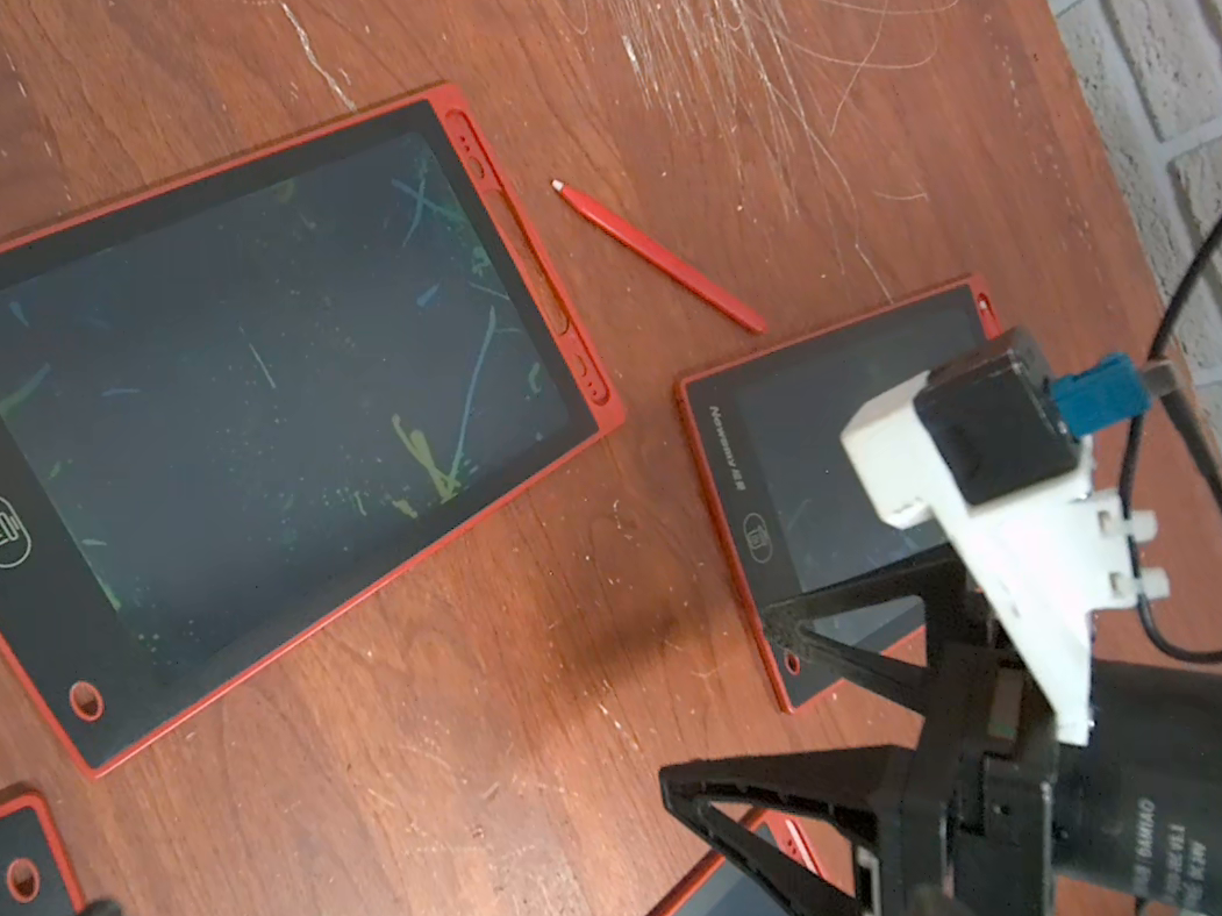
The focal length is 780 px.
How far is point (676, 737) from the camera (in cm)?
30.9
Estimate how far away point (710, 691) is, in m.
0.318
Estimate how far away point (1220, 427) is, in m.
0.538
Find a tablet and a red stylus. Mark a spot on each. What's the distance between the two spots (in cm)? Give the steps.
Tablet: at (218, 393), depth: about 25.6 cm
Red stylus: at (590, 209), depth: about 32.5 cm
Gap in the image plane: about 14.9 cm
Depth gap = 32.5 - 25.6 = 6.9 cm
Distance = sqrt(gap in the image plane^2 + depth gap^2) = sqrt(14.9^2 + 6.9^2) = 16.4 cm
